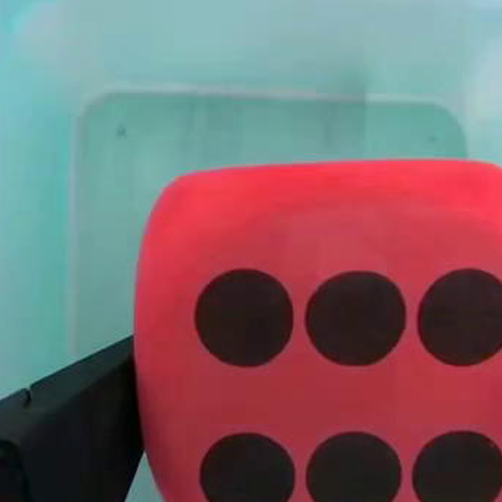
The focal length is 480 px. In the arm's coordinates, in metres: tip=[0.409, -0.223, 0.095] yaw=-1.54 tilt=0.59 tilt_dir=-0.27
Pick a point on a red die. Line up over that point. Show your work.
Red die: at (353, 353)
Going straight down, the gripper lands at: (341, 349)
Error right in the picture ~ -0.006 m (measured in the arm's xy plane; from this camera angle, the point appears right of the landing spot)
Error up in the picture ~ -0.002 m
Picture right, in the arm's axes = (cos(yaw), sin(yaw)) = (cos(-1.54), sin(-1.54)) = (0.031, -1.000)
Picture up, in the arm's axes = (-sin(yaw), cos(yaw)) = (1.000, 0.031)
Move = error right * picture right + error up * picture up = -0.006 * (0.031, -1.000) + (-0.002) * (1.000, 0.031) = (-0.002, 0.006) m
Goal = tip + move = (0.409, -0.223) + (-0.002, 0.006) = (0.407, -0.217) m
Distance to move = sqrt((-0.002)**2 + 0.006**2) = 0.006 m
Already lined up (within 0.02 m)? 0.006 < 0.02, so yes
